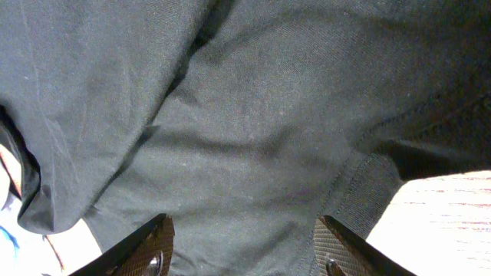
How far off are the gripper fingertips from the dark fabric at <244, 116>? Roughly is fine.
Looks like 0.07m.

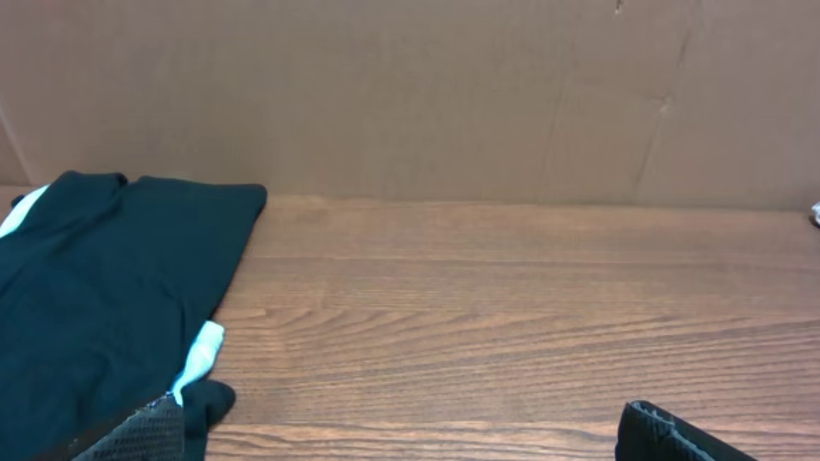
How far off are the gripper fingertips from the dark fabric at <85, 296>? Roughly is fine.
Looks like 0.34m.

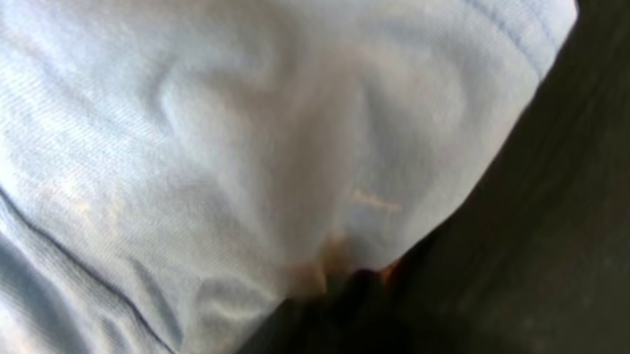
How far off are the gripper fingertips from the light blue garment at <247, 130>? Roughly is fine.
Looks like 0.05m.

